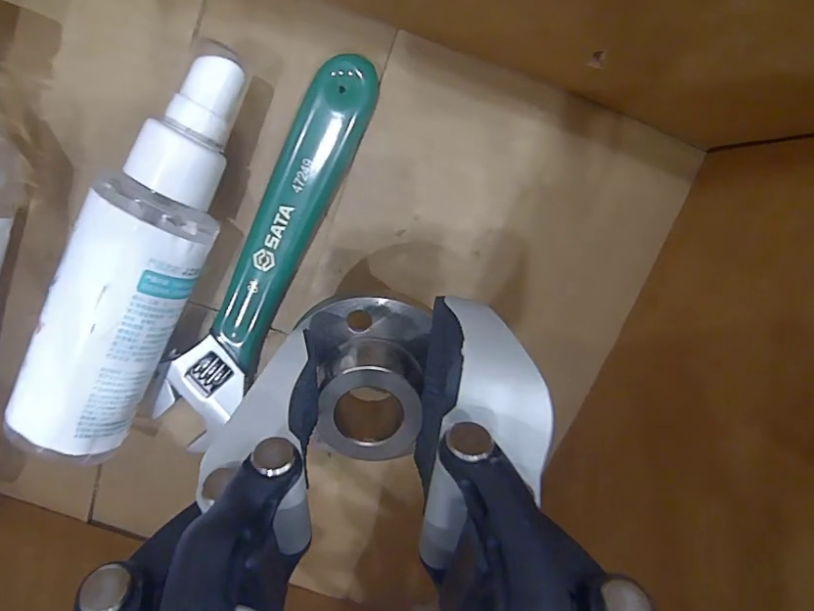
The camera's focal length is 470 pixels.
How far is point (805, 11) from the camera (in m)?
0.072
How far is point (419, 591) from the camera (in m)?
0.206
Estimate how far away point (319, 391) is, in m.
0.124
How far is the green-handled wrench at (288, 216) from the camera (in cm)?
16.3
